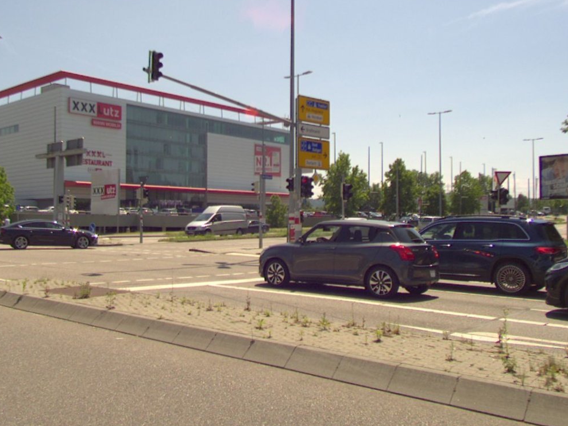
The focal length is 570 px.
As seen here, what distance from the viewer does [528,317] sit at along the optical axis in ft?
29.8

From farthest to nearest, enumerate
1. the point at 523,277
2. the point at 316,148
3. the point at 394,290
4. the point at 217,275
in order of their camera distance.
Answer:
the point at 316,148, the point at 217,275, the point at 523,277, the point at 394,290

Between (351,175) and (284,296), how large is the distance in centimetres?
7132

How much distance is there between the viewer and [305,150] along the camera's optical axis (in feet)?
75.3

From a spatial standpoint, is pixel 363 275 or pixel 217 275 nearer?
pixel 363 275

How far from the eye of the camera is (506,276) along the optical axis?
41.8 feet

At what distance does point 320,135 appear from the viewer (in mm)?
23668

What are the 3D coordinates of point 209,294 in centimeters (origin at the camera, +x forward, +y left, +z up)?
(1036, 138, -145)

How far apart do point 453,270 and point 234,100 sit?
987 cm

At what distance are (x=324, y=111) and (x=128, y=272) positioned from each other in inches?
468

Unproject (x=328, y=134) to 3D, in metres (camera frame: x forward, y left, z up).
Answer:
(24.02, -1.78, 3.18)

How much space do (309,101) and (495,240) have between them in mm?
11858

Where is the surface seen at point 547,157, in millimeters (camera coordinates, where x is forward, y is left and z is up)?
(39070, -16872, 3547)

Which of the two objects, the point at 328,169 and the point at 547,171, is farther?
the point at 547,171

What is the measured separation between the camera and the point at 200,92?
60.8 ft

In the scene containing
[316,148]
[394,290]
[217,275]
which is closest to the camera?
[394,290]

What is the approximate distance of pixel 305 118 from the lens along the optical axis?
23.0 meters

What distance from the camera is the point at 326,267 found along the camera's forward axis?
11.6 meters

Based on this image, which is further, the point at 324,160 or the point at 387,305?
the point at 324,160

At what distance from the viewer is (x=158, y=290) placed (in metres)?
10.9

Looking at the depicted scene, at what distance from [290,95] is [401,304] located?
15.9 metres

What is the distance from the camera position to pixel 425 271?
11.2 metres

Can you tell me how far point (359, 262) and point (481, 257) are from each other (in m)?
3.36
